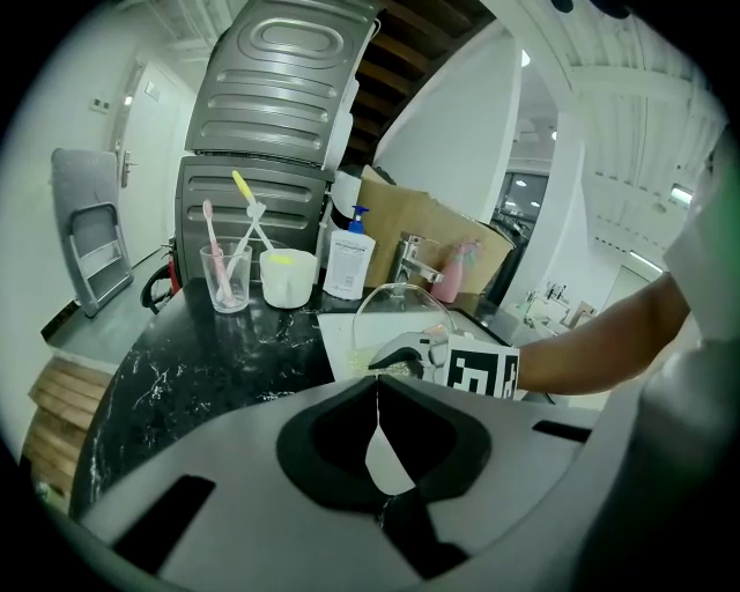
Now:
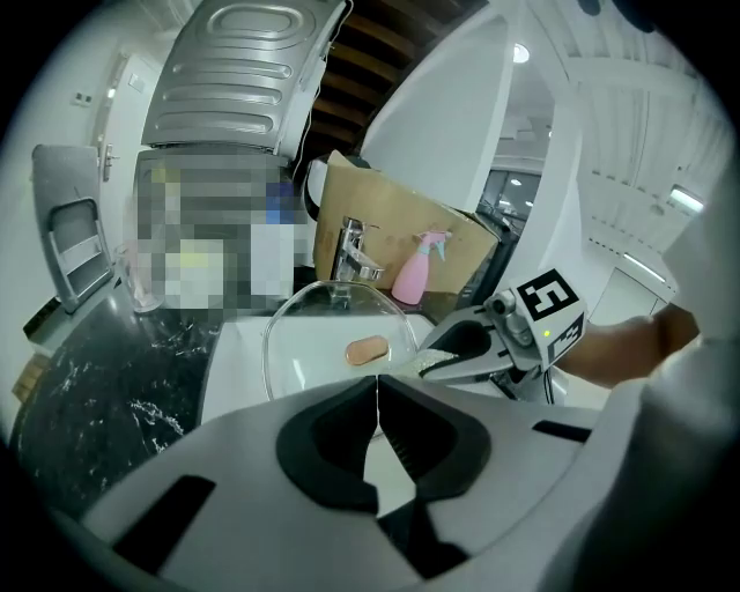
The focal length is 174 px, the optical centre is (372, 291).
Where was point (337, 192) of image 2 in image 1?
[379, 206]
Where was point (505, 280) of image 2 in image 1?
[517, 282]
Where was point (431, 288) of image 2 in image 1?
[463, 289]
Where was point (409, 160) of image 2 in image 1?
[426, 170]
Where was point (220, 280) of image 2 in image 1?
[309, 283]
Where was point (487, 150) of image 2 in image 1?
[501, 161]
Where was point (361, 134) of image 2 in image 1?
[375, 144]
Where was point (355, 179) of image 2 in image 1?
[403, 198]
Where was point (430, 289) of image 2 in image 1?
[462, 290]
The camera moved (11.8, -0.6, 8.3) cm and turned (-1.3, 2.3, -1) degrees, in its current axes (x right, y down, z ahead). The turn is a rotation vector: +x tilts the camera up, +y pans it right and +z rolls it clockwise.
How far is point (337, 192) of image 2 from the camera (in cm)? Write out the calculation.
Same point in image 1: (379, 206)
Lens distortion: too large to triangulate
Depth ≈ 50.1 cm
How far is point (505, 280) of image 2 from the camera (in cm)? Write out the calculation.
Same point in image 1: (517, 282)
Lens distortion: too large to triangulate
Depth ≈ 129.2 cm
